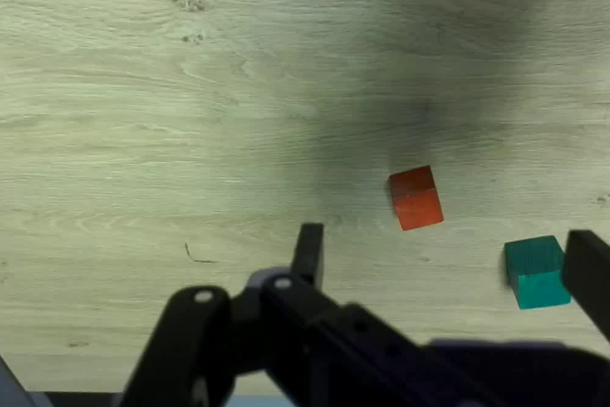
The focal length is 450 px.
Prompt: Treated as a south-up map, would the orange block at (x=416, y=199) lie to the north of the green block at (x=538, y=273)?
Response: no

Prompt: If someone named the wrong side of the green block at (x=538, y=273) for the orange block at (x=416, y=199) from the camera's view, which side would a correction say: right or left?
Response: left

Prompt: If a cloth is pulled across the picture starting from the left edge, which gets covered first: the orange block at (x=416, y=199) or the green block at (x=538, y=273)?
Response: the orange block

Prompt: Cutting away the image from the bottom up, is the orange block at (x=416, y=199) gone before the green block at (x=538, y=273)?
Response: no

